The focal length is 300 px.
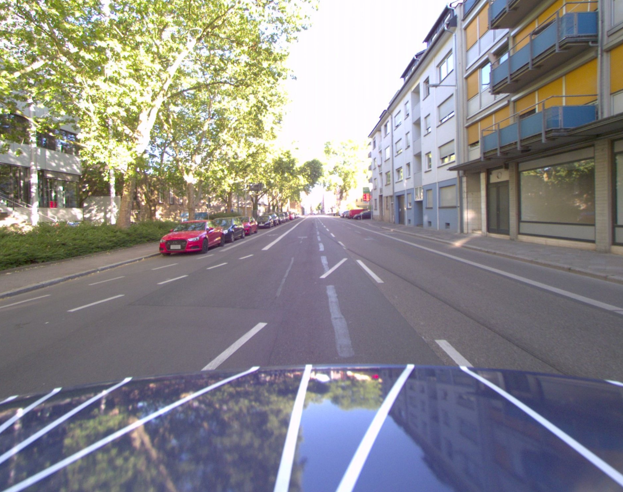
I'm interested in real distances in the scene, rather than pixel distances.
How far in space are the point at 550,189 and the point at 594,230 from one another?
3.89 meters

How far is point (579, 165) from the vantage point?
9686 mm

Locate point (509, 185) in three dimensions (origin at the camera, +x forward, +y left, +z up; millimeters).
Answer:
(13233, -8798, 2728)

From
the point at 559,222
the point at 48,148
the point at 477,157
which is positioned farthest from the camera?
the point at 48,148

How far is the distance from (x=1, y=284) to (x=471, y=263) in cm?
1332

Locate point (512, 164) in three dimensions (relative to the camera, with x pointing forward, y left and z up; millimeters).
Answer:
(12793, -8713, 3567)

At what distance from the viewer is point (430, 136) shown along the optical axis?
21.3 meters

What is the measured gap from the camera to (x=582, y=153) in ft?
31.6

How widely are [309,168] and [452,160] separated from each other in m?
29.8

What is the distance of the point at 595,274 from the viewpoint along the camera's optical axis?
24.1ft

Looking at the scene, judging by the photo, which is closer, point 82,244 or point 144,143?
point 82,244

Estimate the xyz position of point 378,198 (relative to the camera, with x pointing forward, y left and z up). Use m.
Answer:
(40.28, -9.11, 6.61)

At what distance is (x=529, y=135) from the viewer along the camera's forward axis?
974cm

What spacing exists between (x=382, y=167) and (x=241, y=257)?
99.4 ft

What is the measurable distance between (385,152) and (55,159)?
106ft

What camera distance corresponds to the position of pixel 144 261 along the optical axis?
11931 mm

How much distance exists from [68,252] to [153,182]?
30.7 m

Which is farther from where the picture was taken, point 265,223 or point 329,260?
point 265,223

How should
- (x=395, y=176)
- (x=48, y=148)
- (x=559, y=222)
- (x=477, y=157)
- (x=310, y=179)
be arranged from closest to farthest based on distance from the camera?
(x=559, y=222)
(x=477, y=157)
(x=48, y=148)
(x=395, y=176)
(x=310, y=179)

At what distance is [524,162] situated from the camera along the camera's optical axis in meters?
12.1

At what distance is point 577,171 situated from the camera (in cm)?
1256

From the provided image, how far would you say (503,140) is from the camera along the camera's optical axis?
1110 cm

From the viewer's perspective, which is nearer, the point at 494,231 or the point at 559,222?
the point at 559,222
